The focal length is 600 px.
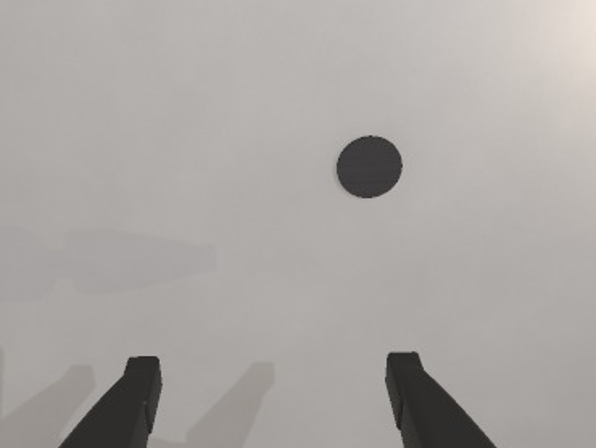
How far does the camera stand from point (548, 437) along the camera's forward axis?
0.947 feet

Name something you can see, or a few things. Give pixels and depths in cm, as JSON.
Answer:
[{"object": "coin", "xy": [369, 166], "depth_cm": 22.0}]

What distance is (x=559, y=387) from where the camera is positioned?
0.276 meters

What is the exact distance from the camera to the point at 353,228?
233 mm

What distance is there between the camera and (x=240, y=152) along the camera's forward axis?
21.6 centimetres

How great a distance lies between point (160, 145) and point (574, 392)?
0.694ft

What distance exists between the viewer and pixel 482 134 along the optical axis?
219 mm

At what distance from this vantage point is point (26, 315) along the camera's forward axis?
240 millimetres

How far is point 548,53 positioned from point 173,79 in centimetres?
12.9

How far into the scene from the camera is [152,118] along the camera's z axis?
0.682 ft

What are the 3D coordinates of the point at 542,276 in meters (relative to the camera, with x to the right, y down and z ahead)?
(0.099, 0.021, 0.248)

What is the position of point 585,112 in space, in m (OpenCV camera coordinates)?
(0.103, -0.040, 0.218)

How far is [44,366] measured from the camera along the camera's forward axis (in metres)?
0.252
